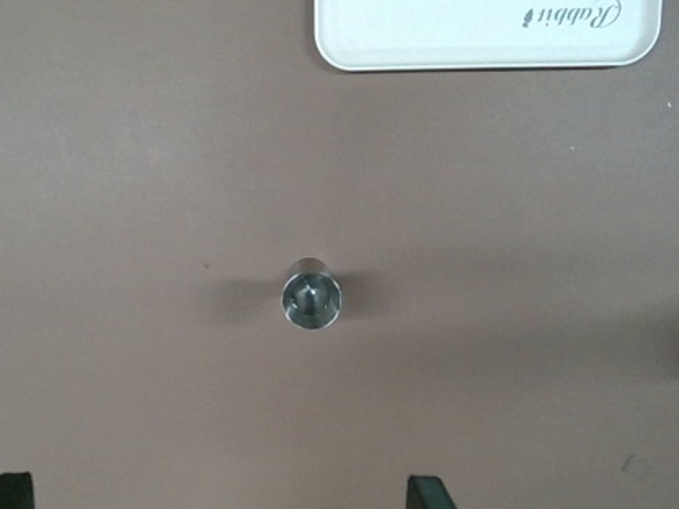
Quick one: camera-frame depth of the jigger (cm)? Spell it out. Fifty-one centimetres.
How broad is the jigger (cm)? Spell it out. Five centimetres.
